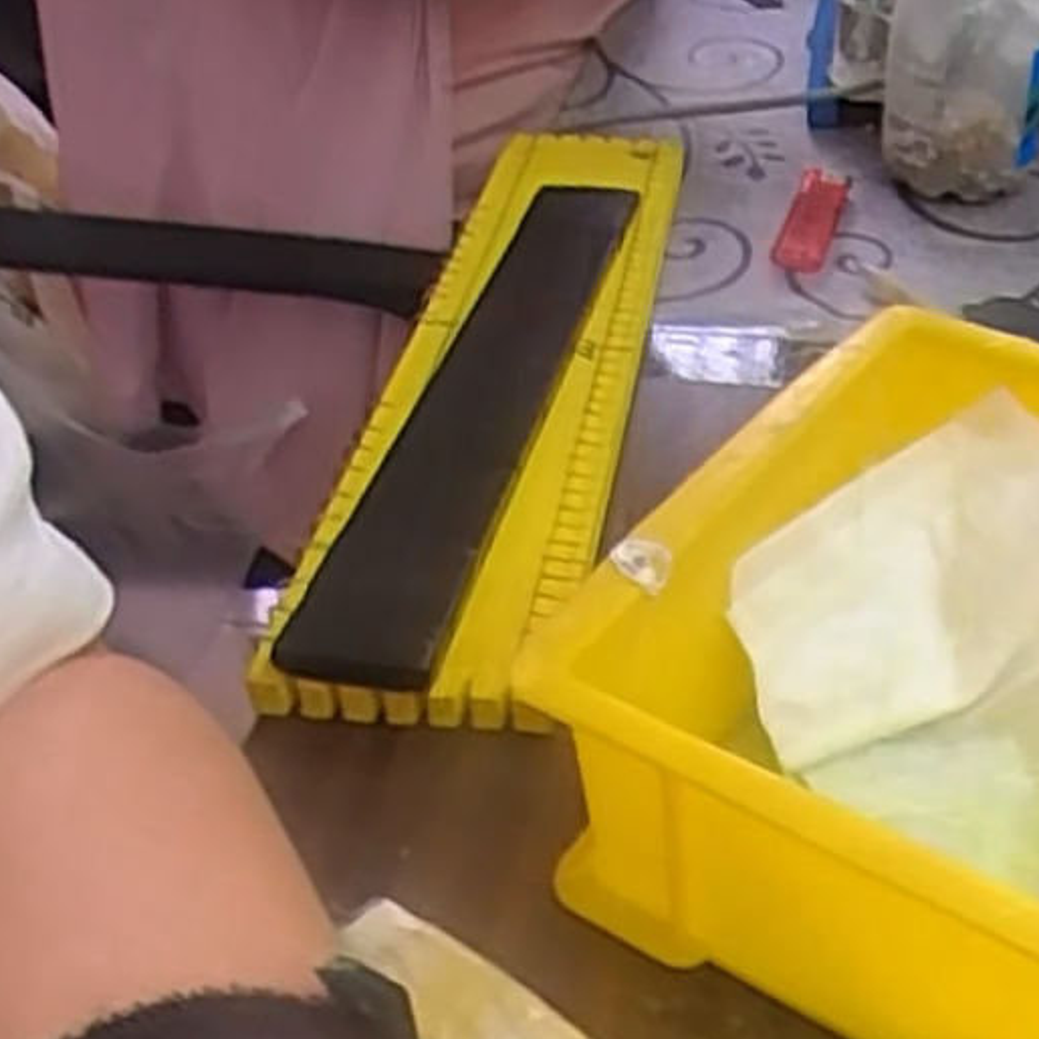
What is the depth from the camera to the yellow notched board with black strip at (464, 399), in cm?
48.5
